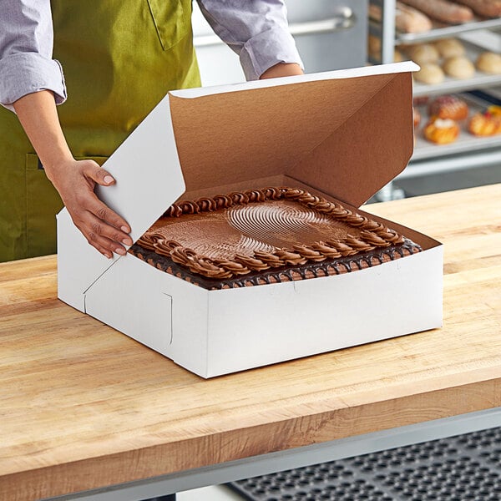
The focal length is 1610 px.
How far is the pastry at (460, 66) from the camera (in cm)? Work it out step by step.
Edges: (442, 67), (474, 67)
Actual size ≈ 11.6 cm
Apparent size = 474 - 442 = 32 px
Distance = focal length * actual size / apparent size = 1610 * 11.6 / 32 = 583.6 cm
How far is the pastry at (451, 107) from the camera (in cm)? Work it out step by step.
Edges: (429, 105), (468, 111)
Actual size ≈ 15.1 cm
Apparent size = sqrt((468 - 429)^2 + (111 - 105)^2) = 39 px
Distance = focal length * actual size / apparent size = 1610 * 15.1 / 39 = 623.4 cm
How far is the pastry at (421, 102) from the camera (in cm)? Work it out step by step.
Edges: (413, 101), (429, 100)
Actual size ≈ 6.2 cm
Apparent size = sqrt((429 - 413)^2 + (101 - 100)^2) = 16 px
Distance = focal length * actual size / apparent size = 1610 * 6.2 / 16 = 623.9 cm
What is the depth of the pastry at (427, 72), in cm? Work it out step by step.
Edges: (414, 75), (444, 75)
Actual size ≈ 10.8 cm
Apparent size = 444 - 414 = 30 px
Distance = focal length * actual size / apparent size = 1610 * 10.8 / 30 = 579.6 cm
